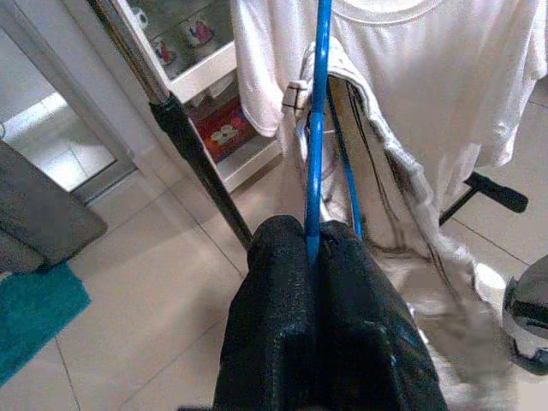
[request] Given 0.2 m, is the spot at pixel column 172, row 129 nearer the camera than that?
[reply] No
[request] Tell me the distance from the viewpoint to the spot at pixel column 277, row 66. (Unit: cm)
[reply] 50.9 cm
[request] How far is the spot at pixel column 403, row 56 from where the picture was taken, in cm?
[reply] 47.4 cm
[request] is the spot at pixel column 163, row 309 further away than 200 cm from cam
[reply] No
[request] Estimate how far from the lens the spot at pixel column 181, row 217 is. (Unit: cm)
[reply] 114.2 cm
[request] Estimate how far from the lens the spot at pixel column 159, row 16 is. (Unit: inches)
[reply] 33.0 in
